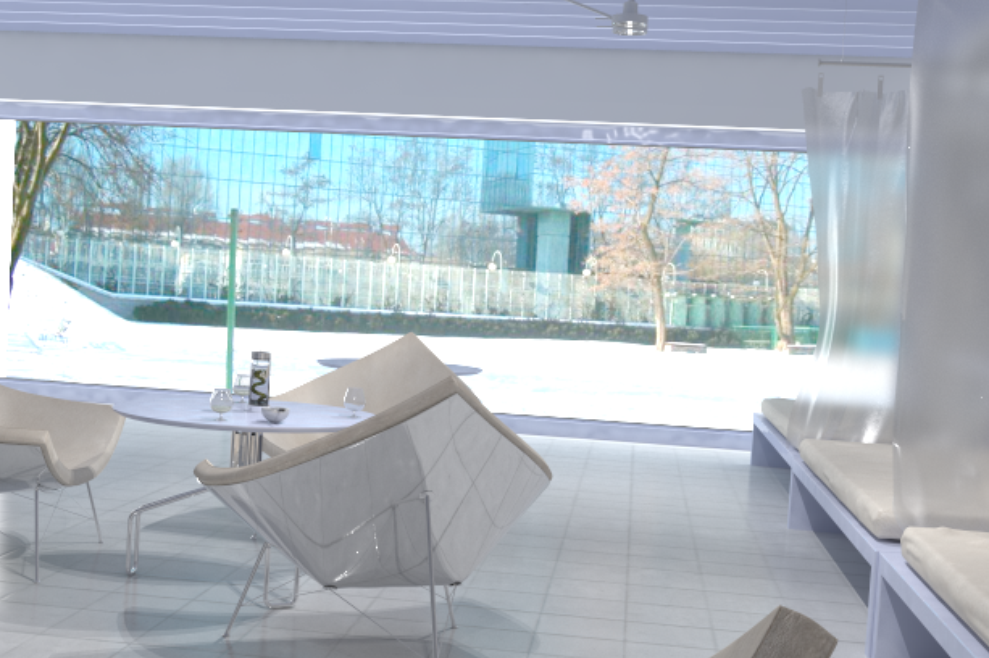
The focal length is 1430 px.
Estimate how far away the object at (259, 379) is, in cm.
443.7
